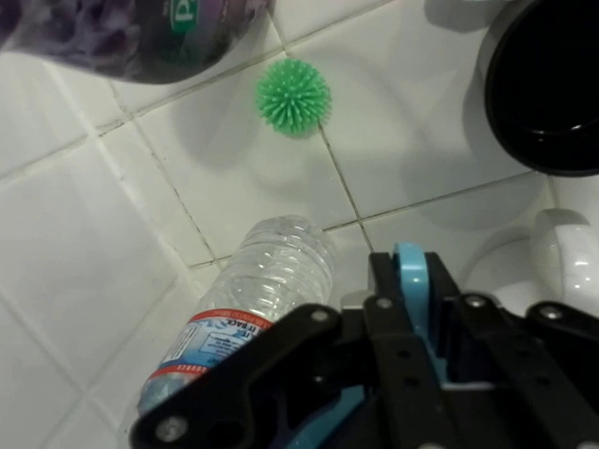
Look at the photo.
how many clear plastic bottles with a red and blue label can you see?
There is one.
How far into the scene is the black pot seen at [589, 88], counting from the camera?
Approx. 0.211m
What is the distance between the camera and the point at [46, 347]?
Approx. 0.242m
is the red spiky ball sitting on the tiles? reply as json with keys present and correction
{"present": false, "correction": "the spiky ball is green, not red"}
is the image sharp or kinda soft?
It's a bit soft and grainy, but the main objects are still easy to make out.
